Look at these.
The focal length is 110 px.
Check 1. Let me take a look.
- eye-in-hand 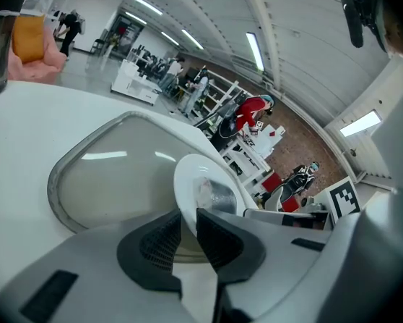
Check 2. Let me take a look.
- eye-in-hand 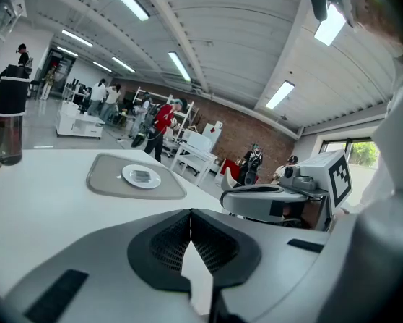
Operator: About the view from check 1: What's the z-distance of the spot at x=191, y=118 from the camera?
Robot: 3418 mm or so.
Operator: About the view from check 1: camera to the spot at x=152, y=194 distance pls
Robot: Approximately 131 mm.
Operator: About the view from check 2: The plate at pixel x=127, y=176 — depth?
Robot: Close to 337 mm.
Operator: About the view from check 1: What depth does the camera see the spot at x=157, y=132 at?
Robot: That's 231 mm.
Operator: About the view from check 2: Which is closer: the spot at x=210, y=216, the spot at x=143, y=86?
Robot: The closer one is the spot at x=210, y=216.
